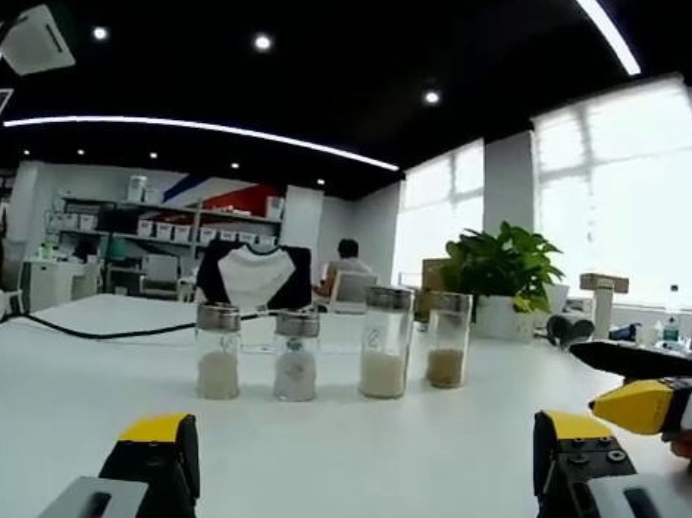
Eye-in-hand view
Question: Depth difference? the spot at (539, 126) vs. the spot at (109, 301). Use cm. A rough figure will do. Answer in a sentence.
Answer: I'd say 168 centimeters.

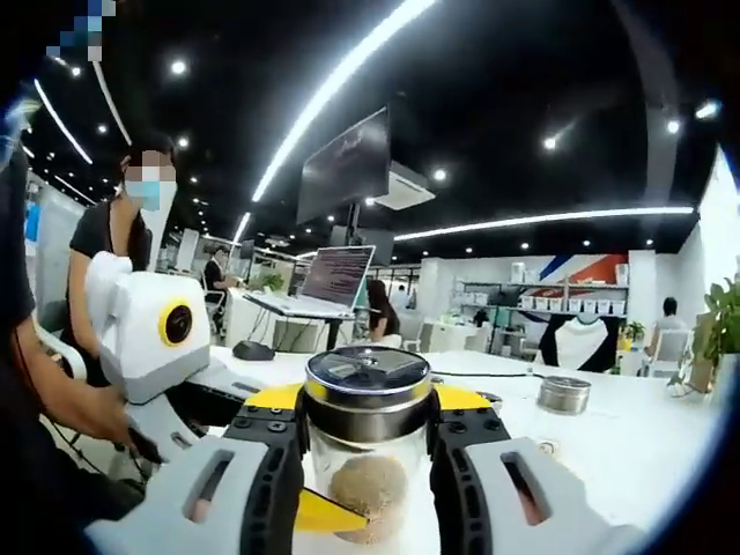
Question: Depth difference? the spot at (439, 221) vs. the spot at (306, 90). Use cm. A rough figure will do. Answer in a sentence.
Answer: I'd say 275 centimeters.

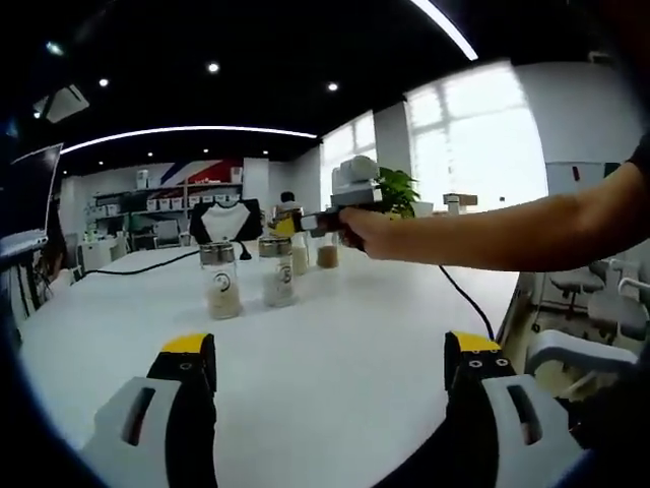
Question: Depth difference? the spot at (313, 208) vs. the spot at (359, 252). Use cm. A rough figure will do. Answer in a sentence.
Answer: I'd say 408 centimeters.

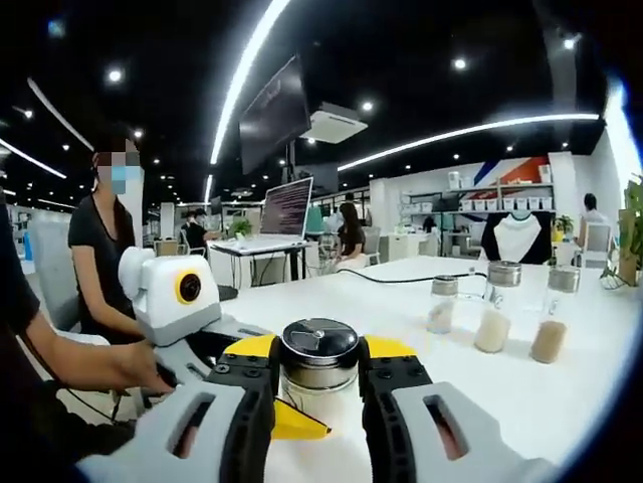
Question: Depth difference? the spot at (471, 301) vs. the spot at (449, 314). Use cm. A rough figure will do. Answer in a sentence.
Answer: I'd say 11 centimeters.

